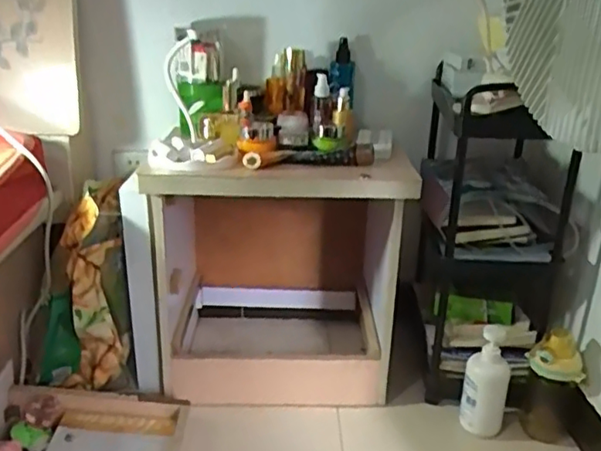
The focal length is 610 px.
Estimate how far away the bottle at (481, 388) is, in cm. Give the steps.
Edge pixels: (496, 324), (477, 436)
Real size ~ 19.9 cm
Apparent size = sqrt((496 - 477)**2 + (436 - 324)**2) = 114 px
Distance from the camera = focal length * real size / apparent size = 610 * 19.9 / 114 = 106.5 cm
